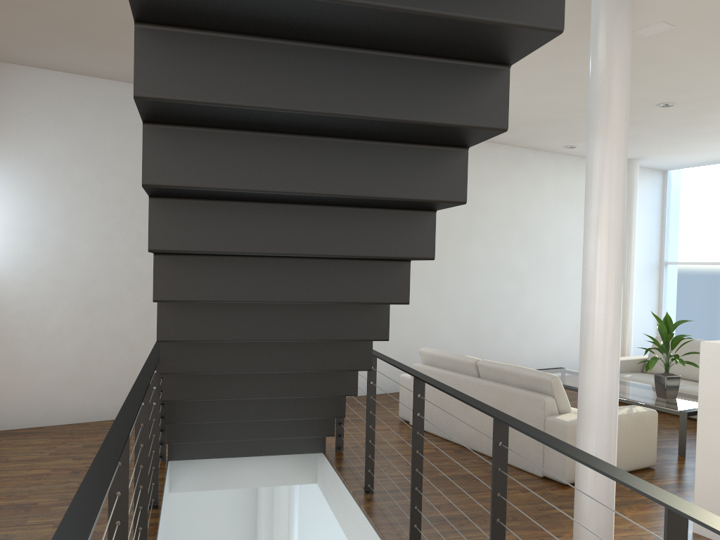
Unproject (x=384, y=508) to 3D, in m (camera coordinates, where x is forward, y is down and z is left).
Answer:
(2.94, 1.05, -0.11)

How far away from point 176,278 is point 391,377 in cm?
376

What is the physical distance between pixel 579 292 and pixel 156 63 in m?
6.26

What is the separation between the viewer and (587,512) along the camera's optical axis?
2.38 m

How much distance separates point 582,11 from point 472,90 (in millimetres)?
1851

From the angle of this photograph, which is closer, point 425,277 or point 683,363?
point 683,363

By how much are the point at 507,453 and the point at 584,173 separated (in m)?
5.73

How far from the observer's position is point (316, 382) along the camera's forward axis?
3018mm

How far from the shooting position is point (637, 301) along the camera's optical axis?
7436 mm

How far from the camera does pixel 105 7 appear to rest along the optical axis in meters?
3.13

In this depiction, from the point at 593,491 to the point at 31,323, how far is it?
3620mm

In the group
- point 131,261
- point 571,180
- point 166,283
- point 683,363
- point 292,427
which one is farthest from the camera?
point 571,180

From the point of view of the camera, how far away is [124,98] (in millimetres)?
4422

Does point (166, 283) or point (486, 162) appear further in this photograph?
point (486, 162)

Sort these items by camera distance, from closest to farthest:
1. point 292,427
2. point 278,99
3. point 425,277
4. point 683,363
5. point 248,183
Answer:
point 278,99, point 248,183, point 292,427, point 683,363, point 425,277

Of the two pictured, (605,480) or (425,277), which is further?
(425,277)

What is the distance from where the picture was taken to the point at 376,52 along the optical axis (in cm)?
152

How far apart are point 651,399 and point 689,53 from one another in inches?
87.1

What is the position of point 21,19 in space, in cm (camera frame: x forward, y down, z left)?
(331, -142, 180)

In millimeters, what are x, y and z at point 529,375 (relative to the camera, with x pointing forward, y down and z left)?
(3569, 508, -972)

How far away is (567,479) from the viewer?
129 inches

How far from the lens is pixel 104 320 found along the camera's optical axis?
4.41m

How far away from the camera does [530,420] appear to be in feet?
11.4
